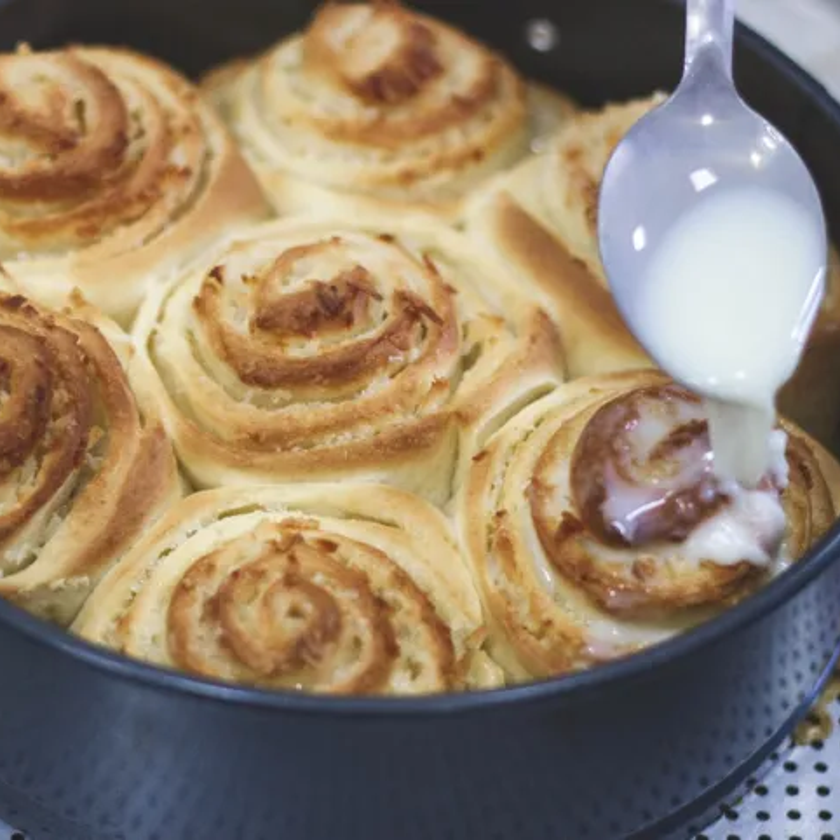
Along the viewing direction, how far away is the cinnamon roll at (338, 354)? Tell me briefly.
The cinnamon roll at (338, 354) sits 45.3 centimeters from the camera.
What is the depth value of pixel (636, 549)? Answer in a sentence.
From the viewpoint of this photo, pixel (636, 549) is 42.4 centimeters away.
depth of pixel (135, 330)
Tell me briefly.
The depth of pixel (135, 330) is 47.5 centimeters.
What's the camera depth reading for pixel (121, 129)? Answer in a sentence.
The distance between the camera and pixel (121, 129) comes out to 49.2 centimeters.
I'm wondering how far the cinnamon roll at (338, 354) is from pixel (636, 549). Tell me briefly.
Pixel (636, 549) and the cinnamon roll at (338, 354) are 6.9 centimeters apart.
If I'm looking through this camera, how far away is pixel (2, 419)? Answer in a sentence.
From where the picture was taken, pixel (2, 419) is about 43.6 centimeters away.
